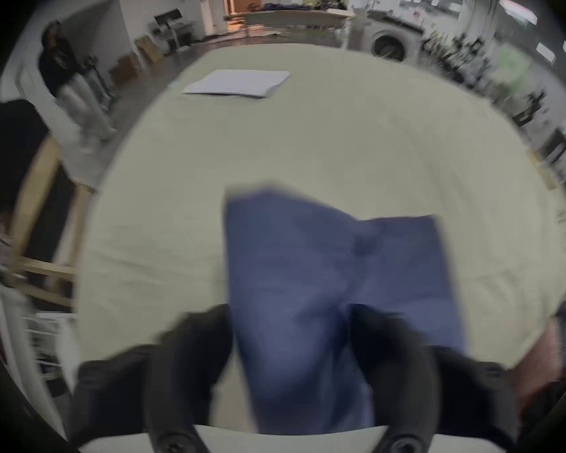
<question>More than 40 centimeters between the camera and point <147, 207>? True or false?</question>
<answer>false</answer>
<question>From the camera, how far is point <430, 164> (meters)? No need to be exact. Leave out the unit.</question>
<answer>0.24</answer>
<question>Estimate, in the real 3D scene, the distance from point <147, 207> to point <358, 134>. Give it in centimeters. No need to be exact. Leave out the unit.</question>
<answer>33</answer>
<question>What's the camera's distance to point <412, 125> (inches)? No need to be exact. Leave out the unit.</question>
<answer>11</answer>
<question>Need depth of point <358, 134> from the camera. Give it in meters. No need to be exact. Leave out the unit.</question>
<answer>0.26</answer>
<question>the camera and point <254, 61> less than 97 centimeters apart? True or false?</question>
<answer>true</answer>
